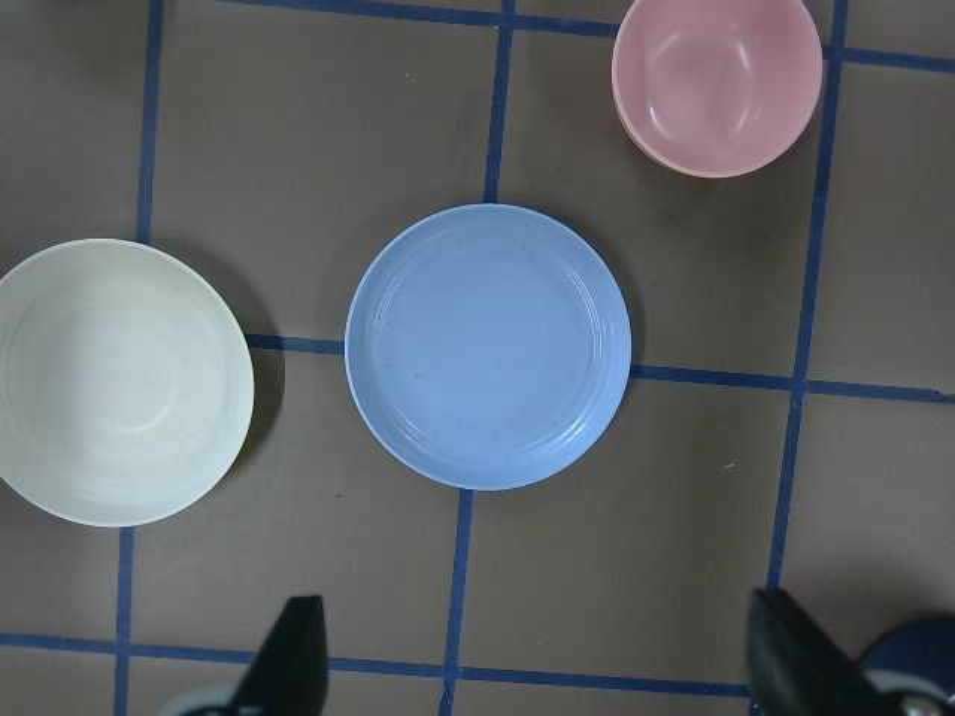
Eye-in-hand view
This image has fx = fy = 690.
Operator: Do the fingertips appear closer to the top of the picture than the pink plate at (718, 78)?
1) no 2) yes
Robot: 1
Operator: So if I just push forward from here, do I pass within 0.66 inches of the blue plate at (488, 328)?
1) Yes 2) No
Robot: 2
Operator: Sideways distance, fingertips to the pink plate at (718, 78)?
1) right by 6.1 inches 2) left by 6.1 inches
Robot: 1
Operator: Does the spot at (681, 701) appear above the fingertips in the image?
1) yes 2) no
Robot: 2
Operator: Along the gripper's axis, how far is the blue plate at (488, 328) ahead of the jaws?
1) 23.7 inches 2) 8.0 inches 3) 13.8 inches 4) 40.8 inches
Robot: 3
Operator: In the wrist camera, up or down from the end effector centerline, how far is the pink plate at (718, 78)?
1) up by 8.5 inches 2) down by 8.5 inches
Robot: 1
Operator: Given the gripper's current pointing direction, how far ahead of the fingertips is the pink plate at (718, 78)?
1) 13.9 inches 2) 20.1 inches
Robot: 1
